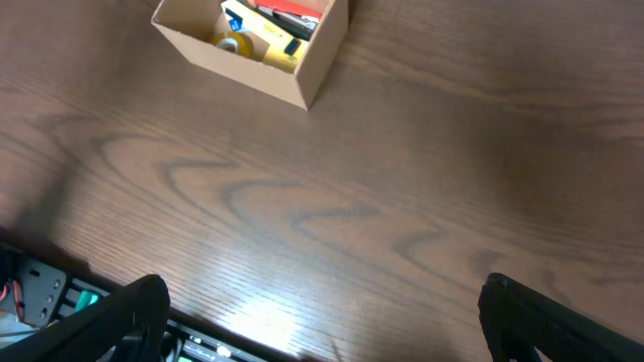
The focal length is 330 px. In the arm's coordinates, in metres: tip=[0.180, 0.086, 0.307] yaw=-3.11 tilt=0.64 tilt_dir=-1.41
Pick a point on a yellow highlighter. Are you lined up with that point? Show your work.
Yellow highlighter: pixel (287, 46)
Spot straight below the gripper: (344, 258)
Error right in the picture ~ -0.072 m
Error up in the picture ~ 0.273 m
Picture right, in the arm's axes = (cos(yaw), sin(yaw)) = (cos(-3.11), sin(-3.11)) = (-1.000, -0.032)
Picture up, in the arm's axes = (-sin(yaw), cos(yaw)) = (0.032, -1.000)
Move = error right * picture right + error up * picture up = -0.072 * (-1.000, -0.032) + 0.273 * (0.032, -1.000) = (0.081, -0.271) m
New position = tip + move = (0.180, 0.086) + (0.081, -0.271) = (0.261, -0.185) m
Length of the move = sqrt(0.081**2 + (-0.271)**2) = 0.283 m
Lined up (within 0.02 m)? 0.283 >= 0.02, so no
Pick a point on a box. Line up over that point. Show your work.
Box: pixel (188, 19)
Spot straight below the gripper: (344, 258)
Error right in the picture ~ -0.195 m
Error up in the picture ~ 0.299 m
Picture right, in the arm's axes = (cos(yaw), sin(yaw)) = (cos(-3.11), sin(-3.11)) = (-1.000, -0.032)
Picture up, in the arm's axes = (-sin(yaw), cos(yaw)) = (0.032, -1.000)
Move = error right * picture right + error up * picture up = -0.195 * (-1.000, -0.032) + 0.299 * (0.032, -1.000) = (0.205, -0.293) m
New position = tip + move = (0.180, 0.086) + (0.205, -0.293) = (0.385, -0.207) m
Length of the move = sqrt(0.205**2 + (-0.293)**2) = 0.358 m
Lined up to begin with (within 0.02 m)? 0.358 >= 0.02, so no
